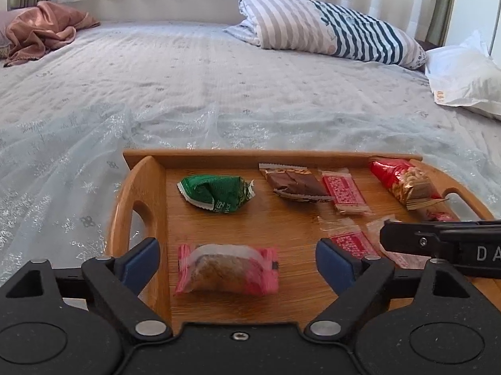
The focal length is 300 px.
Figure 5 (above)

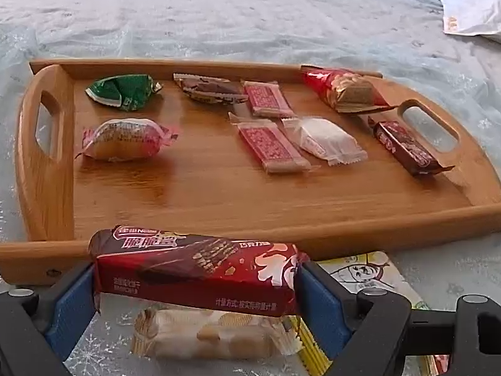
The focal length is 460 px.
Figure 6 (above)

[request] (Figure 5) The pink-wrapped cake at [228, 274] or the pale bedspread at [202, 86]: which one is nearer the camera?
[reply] The nearer one is the pink-wrapped cake.
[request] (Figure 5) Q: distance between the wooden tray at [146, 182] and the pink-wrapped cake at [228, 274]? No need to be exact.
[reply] 11 cm or so.
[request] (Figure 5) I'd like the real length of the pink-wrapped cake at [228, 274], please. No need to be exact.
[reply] I make the pink-wrapped cake at [228, 274] about 6 cm.
